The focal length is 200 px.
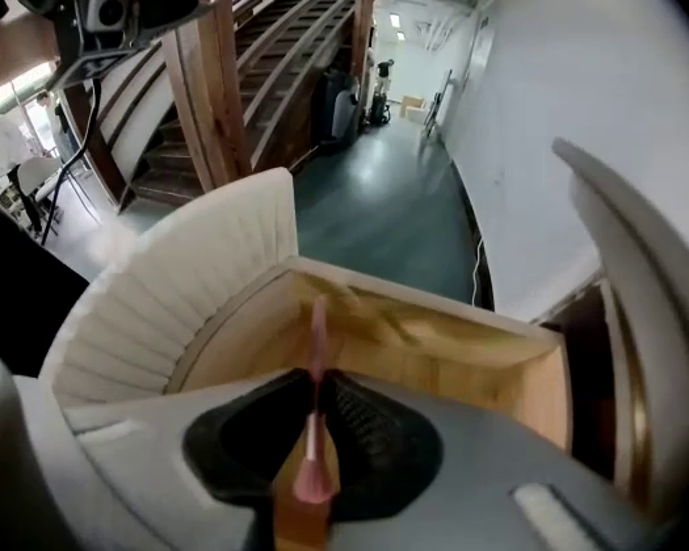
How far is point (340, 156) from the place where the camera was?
174.7cm

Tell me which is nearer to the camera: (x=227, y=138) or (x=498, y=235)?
(x=227, y=138)

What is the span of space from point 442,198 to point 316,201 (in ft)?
3.797

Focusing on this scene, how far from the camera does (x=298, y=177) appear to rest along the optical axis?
1418mm

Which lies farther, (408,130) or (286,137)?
(408,130)

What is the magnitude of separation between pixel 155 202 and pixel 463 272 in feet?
7.082

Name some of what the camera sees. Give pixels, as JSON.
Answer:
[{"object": "slim pink makeup stick", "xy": [318, 327]}, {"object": "staircase", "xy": [278, 55]}, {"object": "drawer", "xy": [459, 349]}]

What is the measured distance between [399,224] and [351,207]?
0.349 meters

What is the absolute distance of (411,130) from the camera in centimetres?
291.9

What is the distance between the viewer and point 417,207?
148.2 cm

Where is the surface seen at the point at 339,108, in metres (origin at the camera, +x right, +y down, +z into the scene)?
(-0.006, -1.470, 1.433)

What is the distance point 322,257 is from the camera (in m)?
1.048

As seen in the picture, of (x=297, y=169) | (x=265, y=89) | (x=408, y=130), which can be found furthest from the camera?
(x=408, y=130)

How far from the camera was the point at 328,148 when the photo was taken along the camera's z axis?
1675 millimetres

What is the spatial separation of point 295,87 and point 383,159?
3.873 ft

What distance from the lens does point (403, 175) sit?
176.5 centimetres

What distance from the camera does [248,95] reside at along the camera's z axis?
908mm

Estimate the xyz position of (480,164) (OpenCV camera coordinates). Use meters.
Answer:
(1.225, -0.953, 1.460)
